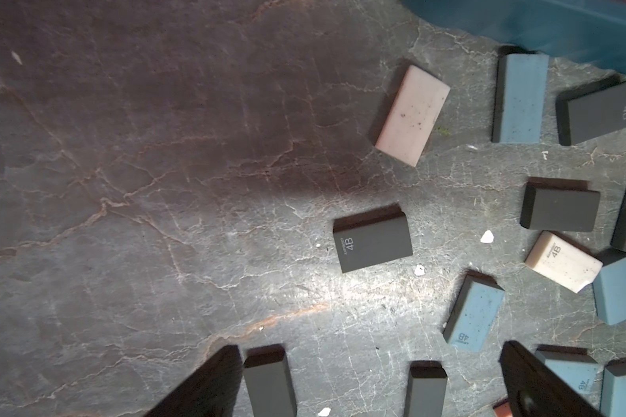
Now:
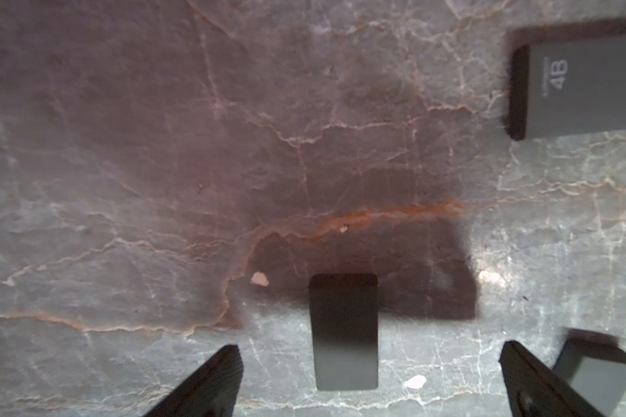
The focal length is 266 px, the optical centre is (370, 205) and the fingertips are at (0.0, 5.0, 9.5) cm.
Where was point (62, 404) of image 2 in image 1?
out of view
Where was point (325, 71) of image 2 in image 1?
[237, 251]
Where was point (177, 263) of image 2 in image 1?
[162, 365]
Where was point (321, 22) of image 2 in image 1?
[231, 230]
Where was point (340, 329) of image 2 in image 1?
[265, 389]
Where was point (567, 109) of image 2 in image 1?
[359, 257]
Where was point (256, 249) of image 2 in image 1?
[210, 348]
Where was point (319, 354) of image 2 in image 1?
[255, 406]
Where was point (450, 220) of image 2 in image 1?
[322, 313]
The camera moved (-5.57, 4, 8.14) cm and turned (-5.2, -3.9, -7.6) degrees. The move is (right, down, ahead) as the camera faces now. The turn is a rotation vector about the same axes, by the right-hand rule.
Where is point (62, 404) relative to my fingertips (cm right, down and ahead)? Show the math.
In image 1: out of view, so can't triangulate
Estimated depth ~ 12.0 cm
Right of the camera ~ -14.0 cm
Down from the camera ~ 8.5 cm
Offset = (right, down, depth) - fingertips = (-14.0, 8.5, 12.0) - (0.0, 5.0, 9.5) = (-14.0, 3.5, 2.5) cm
Between the fingers? no
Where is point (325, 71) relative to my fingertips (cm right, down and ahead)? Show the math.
In image 1: (237, 251)
Lens distortion: small, but non-square pixels can throw off triangulation
Estimated depth ~ 8.2 cm
Right of the camera ~ -1.4 cm
Down from the camera ~ -3.9 cm
Offset = (right, down, depth) - fingertips = (-1.4, -3.9, 8.2) - (0.0, 5.0, 9.5) = (-1.4, -8.9, -1.3) cm
Between the fingers? no
